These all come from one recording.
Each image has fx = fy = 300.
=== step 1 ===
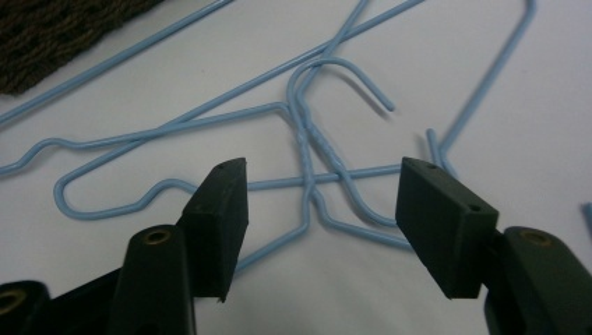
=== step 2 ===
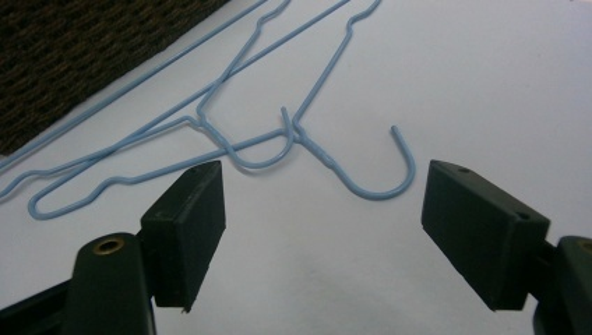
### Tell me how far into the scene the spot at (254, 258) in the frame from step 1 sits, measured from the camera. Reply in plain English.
That's 6.3 inches.

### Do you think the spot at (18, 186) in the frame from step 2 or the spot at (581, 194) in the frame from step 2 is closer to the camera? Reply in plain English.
Should be the spot at (581, 194) in the frame from step 2.

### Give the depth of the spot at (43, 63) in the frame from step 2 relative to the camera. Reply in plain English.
Approximately 10.8 inches.

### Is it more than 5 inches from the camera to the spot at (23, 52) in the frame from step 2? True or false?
True

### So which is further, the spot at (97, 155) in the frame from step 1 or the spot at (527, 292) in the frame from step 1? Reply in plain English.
The farther one is the spot at (97, 155) in the frame from step 1.

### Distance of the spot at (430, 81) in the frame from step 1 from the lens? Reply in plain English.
About 7.4 inches.

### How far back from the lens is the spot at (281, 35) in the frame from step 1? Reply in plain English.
I'd say 8.1 inches.

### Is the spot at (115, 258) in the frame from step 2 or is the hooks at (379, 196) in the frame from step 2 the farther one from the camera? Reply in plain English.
The more distant is the hooks at (379, 196) in the frame from step 2.

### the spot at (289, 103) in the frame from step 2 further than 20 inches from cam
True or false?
False

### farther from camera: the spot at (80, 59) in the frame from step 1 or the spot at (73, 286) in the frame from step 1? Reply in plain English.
The spot at (80, 59) in the frame from step 1 is more distant.

